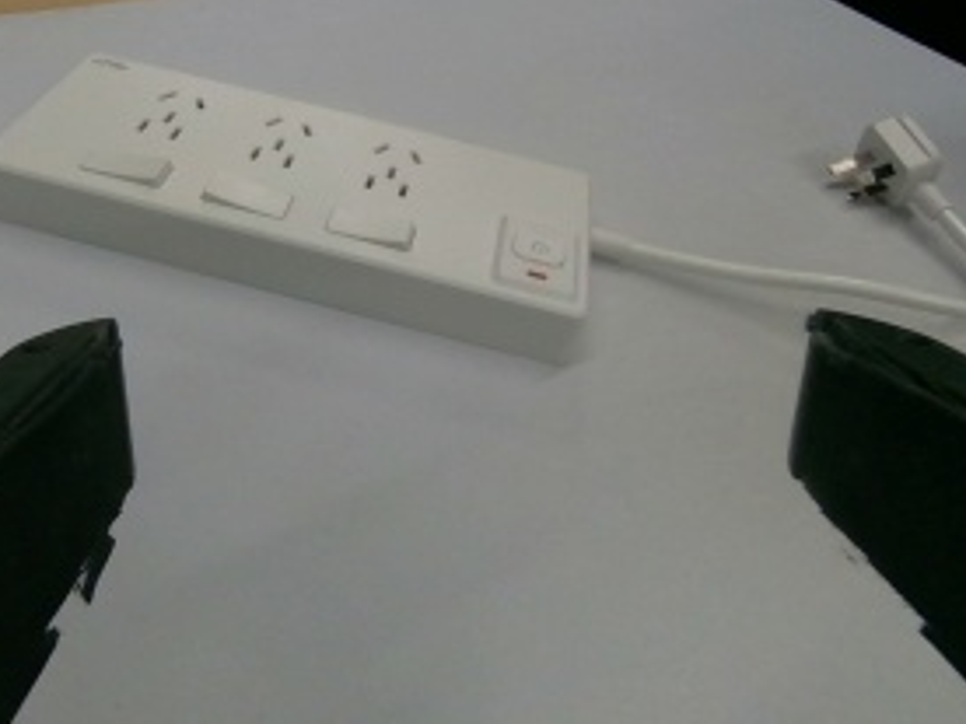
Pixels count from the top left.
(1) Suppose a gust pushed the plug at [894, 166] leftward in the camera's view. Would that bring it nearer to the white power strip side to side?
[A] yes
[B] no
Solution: A
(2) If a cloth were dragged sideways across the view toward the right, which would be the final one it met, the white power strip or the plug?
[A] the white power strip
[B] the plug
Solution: B
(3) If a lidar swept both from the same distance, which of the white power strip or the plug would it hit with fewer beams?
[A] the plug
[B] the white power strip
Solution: A
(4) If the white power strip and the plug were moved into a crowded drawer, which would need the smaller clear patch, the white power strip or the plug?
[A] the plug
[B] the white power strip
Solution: A
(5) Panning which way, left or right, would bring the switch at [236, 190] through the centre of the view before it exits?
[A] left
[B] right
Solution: A
